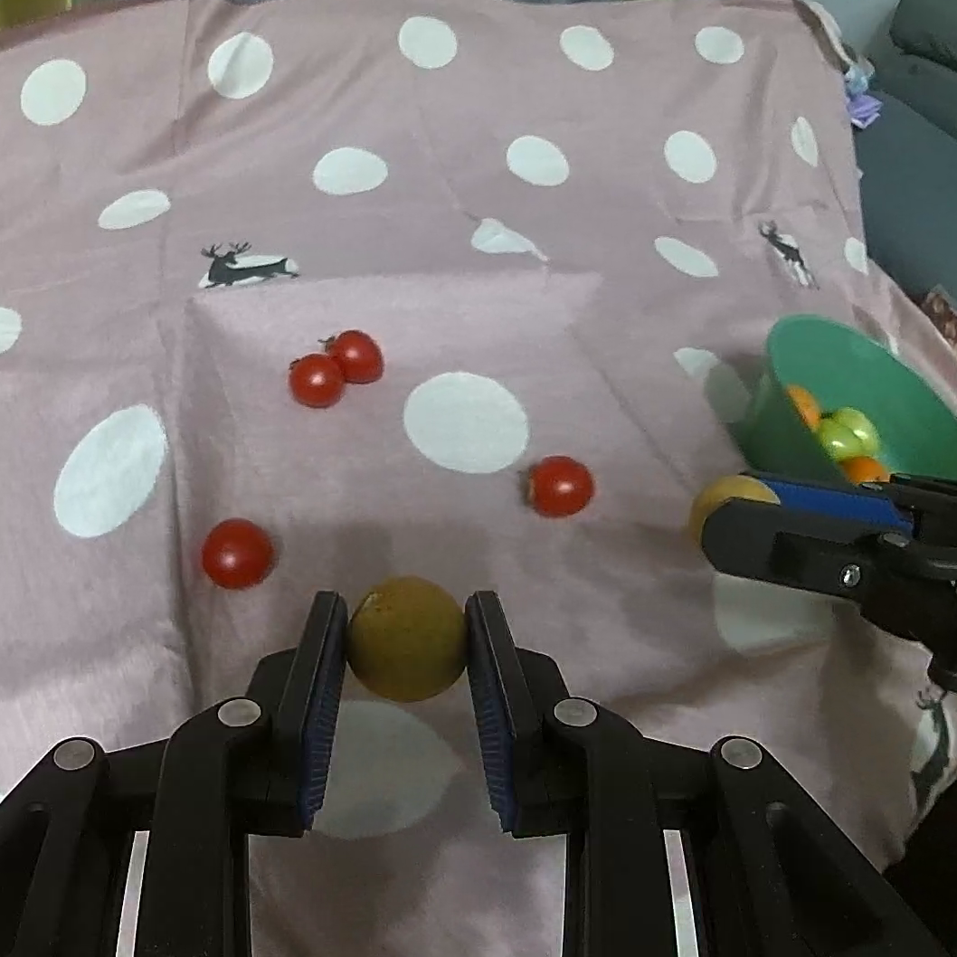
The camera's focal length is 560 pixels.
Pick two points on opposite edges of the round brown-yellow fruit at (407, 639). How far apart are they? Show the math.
Real size ≈ 2.7 cm
Opposite edges: (407, 576), (407, 703)
Apparent size = 703 − 576 = 127 px
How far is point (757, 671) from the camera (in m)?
0.188
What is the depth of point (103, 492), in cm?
22.4
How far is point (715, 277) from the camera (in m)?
0.440
